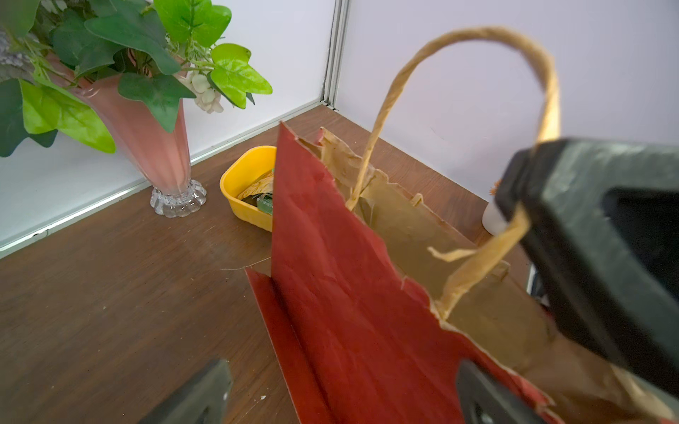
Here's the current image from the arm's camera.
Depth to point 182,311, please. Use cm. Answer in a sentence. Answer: Measured from the camera, point 182,311 is 34.4 centimetres away.
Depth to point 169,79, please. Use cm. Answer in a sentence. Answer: Measured from the camera, point 169,79 is 25.8 centimetres away.
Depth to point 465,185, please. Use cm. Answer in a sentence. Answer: Measured from the camera, point 465,185 is 64.7 centimetres away.
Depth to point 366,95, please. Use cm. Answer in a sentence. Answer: Measured from the camera, point 366,95 is 72.1 centimetres away.
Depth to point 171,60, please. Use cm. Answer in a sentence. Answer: Measured from the camera, point 171,60 is 23.2 centimetres away.
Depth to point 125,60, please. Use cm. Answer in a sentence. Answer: Measured from the camera, point 125,60 is 24.7 centimetres away.
